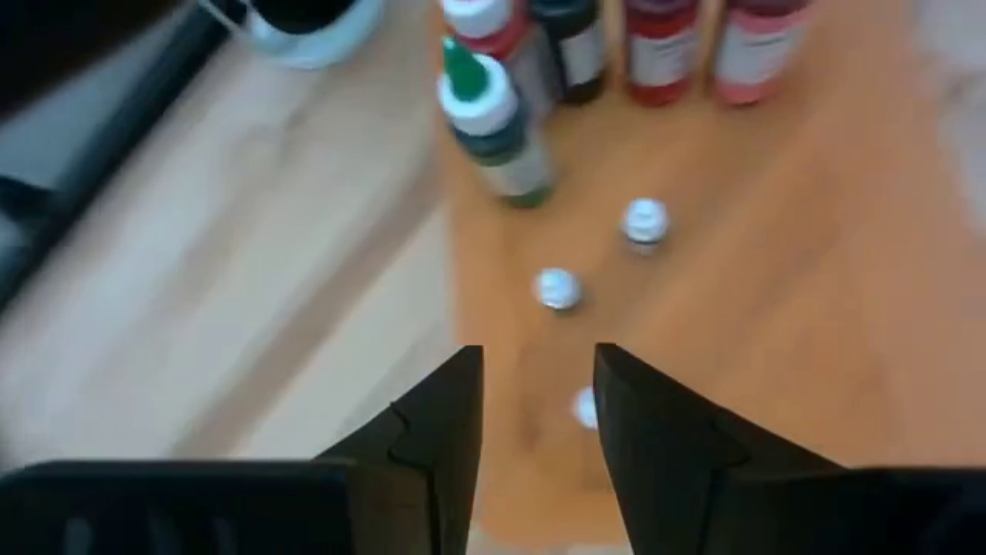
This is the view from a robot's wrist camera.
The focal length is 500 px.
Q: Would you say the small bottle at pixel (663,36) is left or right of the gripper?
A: Right, judging by the image.
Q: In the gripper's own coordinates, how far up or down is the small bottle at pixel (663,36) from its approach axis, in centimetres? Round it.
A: Go 8 centimetres up.
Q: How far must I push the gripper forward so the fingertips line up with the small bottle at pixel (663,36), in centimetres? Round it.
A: 15 centimetres.
